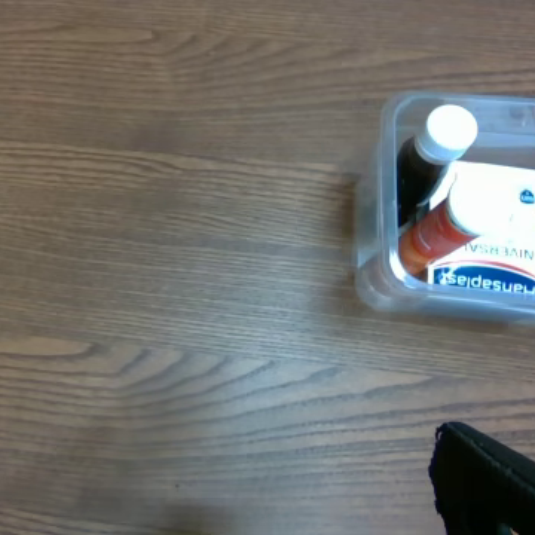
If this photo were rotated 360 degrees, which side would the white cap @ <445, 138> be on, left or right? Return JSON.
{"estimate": "right"}

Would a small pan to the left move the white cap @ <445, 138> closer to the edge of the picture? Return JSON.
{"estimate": "yes"}

